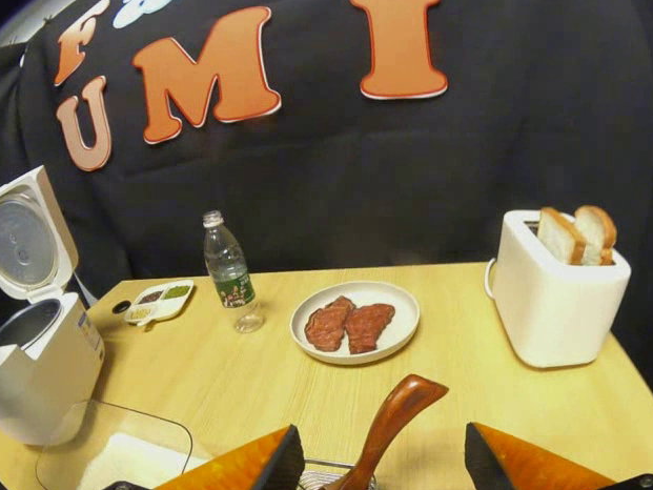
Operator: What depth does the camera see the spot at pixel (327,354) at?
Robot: Approximately 16.6 in.
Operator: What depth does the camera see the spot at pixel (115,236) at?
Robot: Approximately 31.9 in.
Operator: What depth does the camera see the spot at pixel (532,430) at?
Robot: Approximately 9.9 in.
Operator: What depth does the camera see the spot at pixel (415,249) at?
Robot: Approximately 26.4 in.
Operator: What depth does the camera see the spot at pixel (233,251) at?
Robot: Approximately 20.0 in.
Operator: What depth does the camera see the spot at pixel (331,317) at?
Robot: Approximately 20.4 in.
